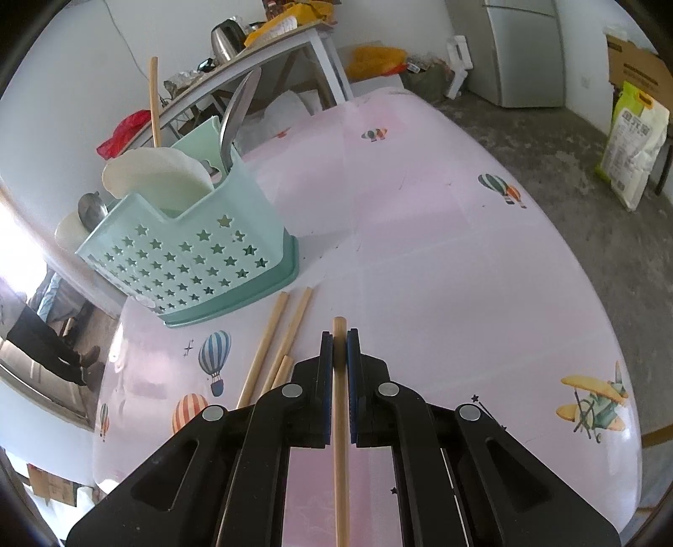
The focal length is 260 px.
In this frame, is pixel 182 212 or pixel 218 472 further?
pixel 182 212

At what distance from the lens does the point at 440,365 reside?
0.13 metres

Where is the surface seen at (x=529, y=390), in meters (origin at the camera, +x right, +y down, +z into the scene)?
(0.098, 0.061, 0.102)

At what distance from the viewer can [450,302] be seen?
15.2cm

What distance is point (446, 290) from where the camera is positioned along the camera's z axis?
157 millimetres

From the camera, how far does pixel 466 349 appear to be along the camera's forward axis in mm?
131

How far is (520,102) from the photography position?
1.06 metres

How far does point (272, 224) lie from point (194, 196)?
0.234 ft

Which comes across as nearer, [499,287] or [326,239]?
[499,287]

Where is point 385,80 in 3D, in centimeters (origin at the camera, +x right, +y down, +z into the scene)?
(24.6, -119.8, 123.4)

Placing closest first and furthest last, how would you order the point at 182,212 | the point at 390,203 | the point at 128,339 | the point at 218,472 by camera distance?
the point at 218,472 < the point at 182,212 < the point at 390,203 < the point at 128,339

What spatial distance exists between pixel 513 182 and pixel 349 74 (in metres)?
1.62

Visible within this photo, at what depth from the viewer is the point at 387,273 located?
181 millimetres

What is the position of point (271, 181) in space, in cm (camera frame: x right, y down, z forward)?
(-10.7, -13.8, 34.8)

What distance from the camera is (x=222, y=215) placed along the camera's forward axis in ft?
0.49

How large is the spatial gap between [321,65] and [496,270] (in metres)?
0.82

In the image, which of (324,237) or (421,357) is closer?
(421,357)

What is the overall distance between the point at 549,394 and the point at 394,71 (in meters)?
1.77

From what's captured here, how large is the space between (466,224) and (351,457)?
177 mm

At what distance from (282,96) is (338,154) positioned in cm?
115.3

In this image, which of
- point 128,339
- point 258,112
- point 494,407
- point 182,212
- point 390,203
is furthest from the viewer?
point 258,112

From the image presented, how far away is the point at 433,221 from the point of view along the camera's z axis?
0.19m

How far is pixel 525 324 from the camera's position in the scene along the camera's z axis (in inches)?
4.86
